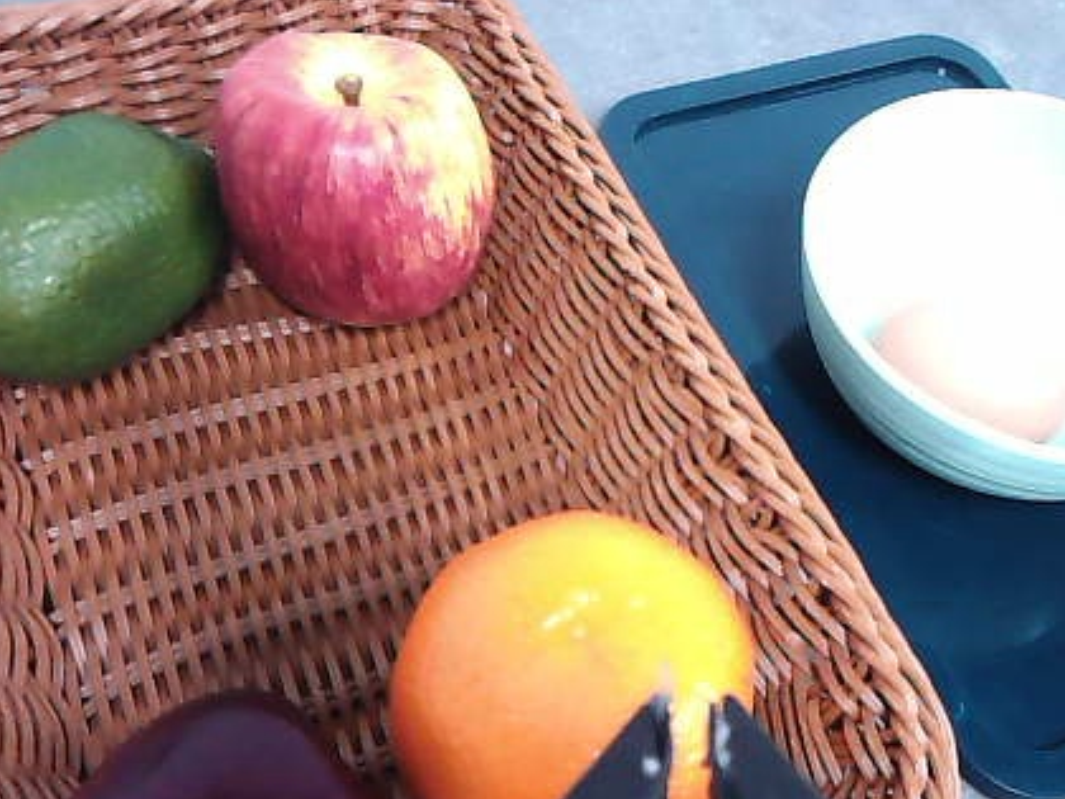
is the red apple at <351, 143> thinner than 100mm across Yes.
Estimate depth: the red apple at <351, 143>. 281mm.
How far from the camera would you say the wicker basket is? 299mm.
